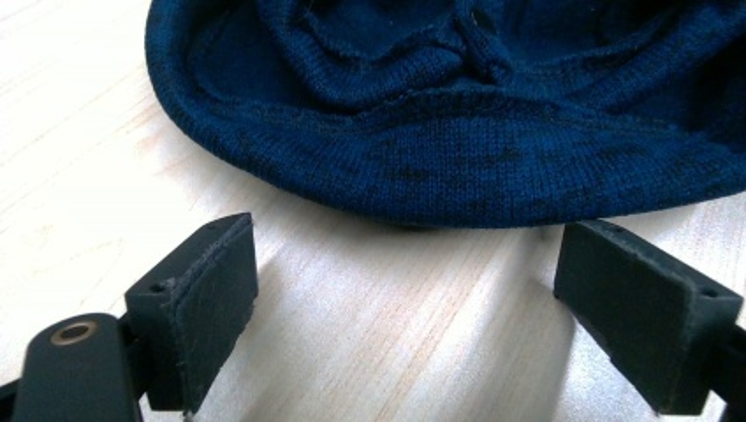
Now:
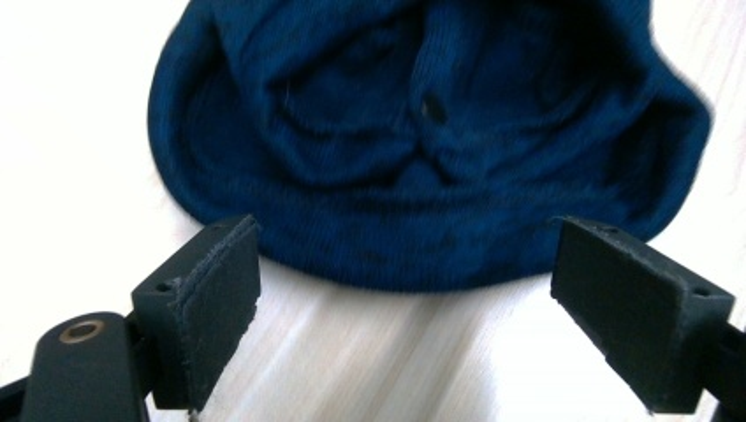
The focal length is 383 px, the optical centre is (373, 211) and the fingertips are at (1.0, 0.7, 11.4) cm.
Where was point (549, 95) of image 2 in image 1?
[613, 34]
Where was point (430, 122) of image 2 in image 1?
[481, 31]
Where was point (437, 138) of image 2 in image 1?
[490, 45]
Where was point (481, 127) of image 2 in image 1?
[535, 60]
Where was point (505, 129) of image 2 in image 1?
[566, 60]
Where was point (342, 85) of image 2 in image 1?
[373, 12]
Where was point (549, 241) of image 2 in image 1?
[636, 171]
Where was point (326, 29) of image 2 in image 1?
out of view
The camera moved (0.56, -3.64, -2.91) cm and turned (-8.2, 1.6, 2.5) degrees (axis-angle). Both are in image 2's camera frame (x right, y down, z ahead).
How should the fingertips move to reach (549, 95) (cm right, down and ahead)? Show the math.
Match in image 1: (613, 34)
Lens distortion: small
Without the rotation = (613, 34) rotated by (8.2, -1.6, -2.5) degrees = (608, -45)
Shift in y = -45 - 95 = -140 px
Pixels from centre = -45 - 211 = -256 px
Depth = (focal length · move down - pixels from centre · move ahead) / shift = (383 · (-3.64) - (-256) · (-2.91)) / (-140) = (-1394.12 - 744.96) / (-140) = -2139.08 / (-140) = 15.3 cm
Right of the camera = (x - centre x) · depth / focal length = (549 - 373) · 15.3 / 383 = 7.0 cm
Down from the camera = (y - centre y) · depth / focal length = (95 - 211) · 15.3 / 383 = -4.6 cm
From the fingertips = (right, down, depth) - fingertips = (7.0, -4.6, 15.3) - (1.0, 0.7, 11.4) = (6.0, -5.3, 3.9) cm
Between the fingers? no
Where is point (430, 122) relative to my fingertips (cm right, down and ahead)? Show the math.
Match in image 1: (481, 31)
Lens distortion: small
Without the rotation = (481, 31) rotated by (8.2, -1.6, -2.5) degrees = (468, -44)
Shift in y = -44 - 122 = -166 px
Pixels from centre = -44 - 211 = -255 px
Depth = (focal length · move down - pixels from centre · move ahead) / shift = (383 · (-3.64) - (-255) · (-2.91)) / (-166) = (-1394.12 - 742.05) / (-166) = -2136.17 / (-166) = 12.9 cm
Right of the camera = (x - centre x) · depth / focal length = (430 - 373) · 12.9 / 383 = 1.9 cm
Down from the camera = (y - centre y) · depth / focal length = (122 - 211) · 12.9 / 383 = -3.0 cm
From the fingertips = (right, down, depth) - fingertips = (1.9, -3.0, 12.9) - (1.0, 0.7, 11.4) = (0.9, -3.7, 1.5) cm
Between the fingers? no
